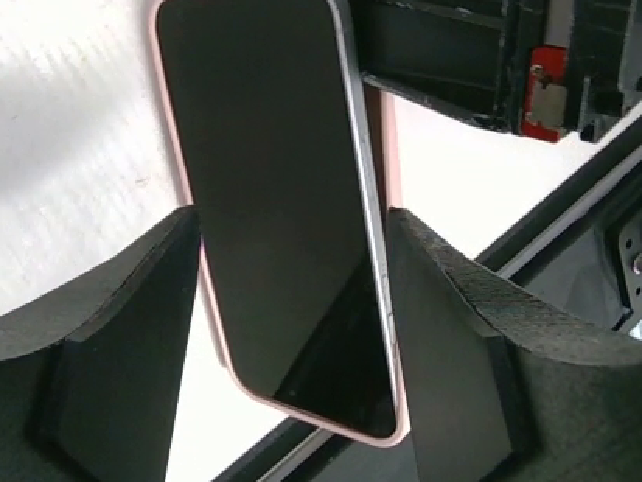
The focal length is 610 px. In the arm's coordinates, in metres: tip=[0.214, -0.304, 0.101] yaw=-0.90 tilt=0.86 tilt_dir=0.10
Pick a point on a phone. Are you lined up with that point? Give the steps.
Phone: pixel (272, 204)
Going straight down, the gripper lands at: (173, 160)
Error right in the image ≈ 0.018 m
Error up in the image ≈ -0.009 m
Image right, in the arm's axes = (cos(yaw), sin(yaw)) = (cos(-0.90), sin(-0.90)) = (0.622, -0.783)
Image up, in the arm's axes = (-sin(yaw), cos(yaw)) = (0.783, 0.622)
Move = error right * image right + error up * image up = 0.018 * (0.622, -0.783) + (-0.009) * (0.783, 0.622) = (0.004, -0.020) m
Goal = tip + move = (0.214, -0.304) + (0.004, -0.020) = (0.218, -0.324) m
Distance to move = sqrt(0.004^2 + (-0.020)^2) = 0.02040 m
Lined up (within 0.02 m)? 0.02040 >= 0.02, so no
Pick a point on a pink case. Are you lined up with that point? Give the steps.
Pink case: pixel (387, 176)
Going straight down, the gripper lands at: (173, 160)
Error right in the image ≈ 0.039 m
Error up in the image ≈ 0.003 m
Image right, in the arm's axes = (cos(yaw), sin(yaw)) = (cos(-0.90), sin(-0.90)) = (0.622, -0.783)
Image up, in the arm's axes = (-sin(yaw), cos(yaw)) = (0.783, 0.622)
Move = error right * image right + error up * image up = 0.039 * (0.622, -0.783) + 0.003 * (0.783, 0.622) = (0.027, -0.029) m
Goal = tip + move = (0.214, -0.304) + (0.027, -0.029) = (0.241, -0.333) m
Distance to move = sqrt(0.027^2 + (-0.029)^2) = 0.040 m
Lined up (within 0.02 m)? 0.040 >= 0.02, so no
